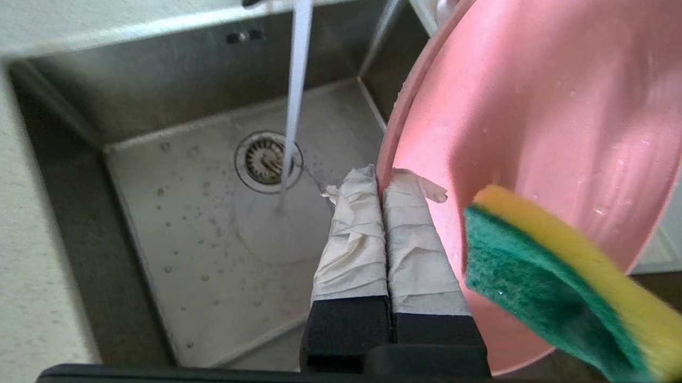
Say the depth of point [141, 130]. Use inches.
Answer:
about 21.7 inches
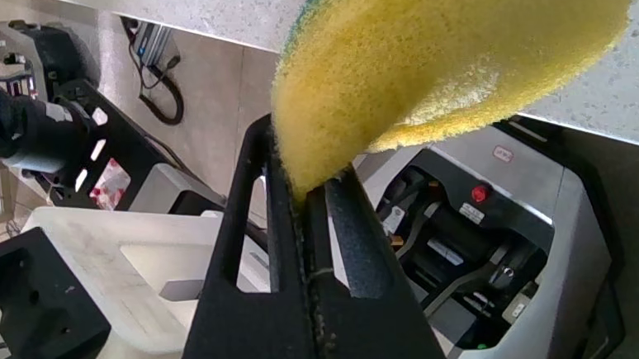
Say the depth of point [209, 97]. Use inches.
Answer:
about 69.7 inches
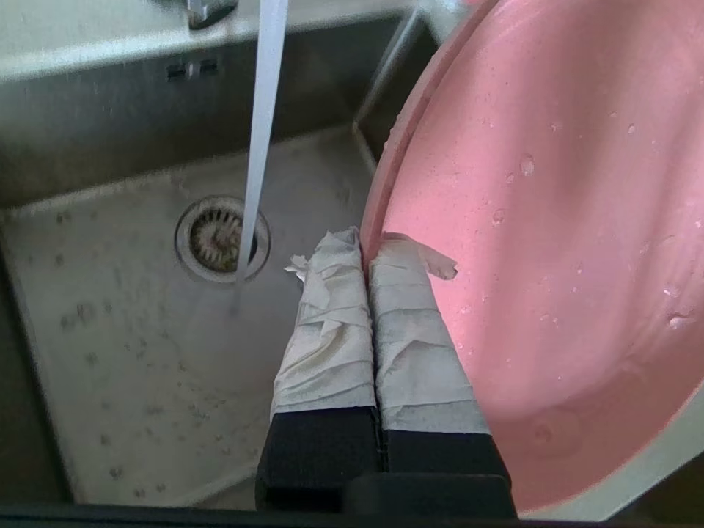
Say the depth of point [304, 229]. Use inches.
Answer:
about 24.7 inches
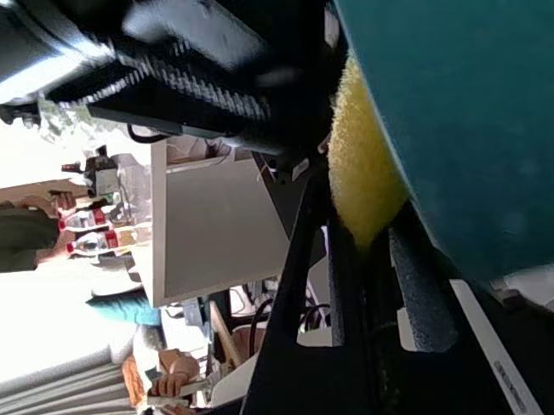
Say the depth of point [109, 373]. Use inches.
Answer:
about 165.7 inches
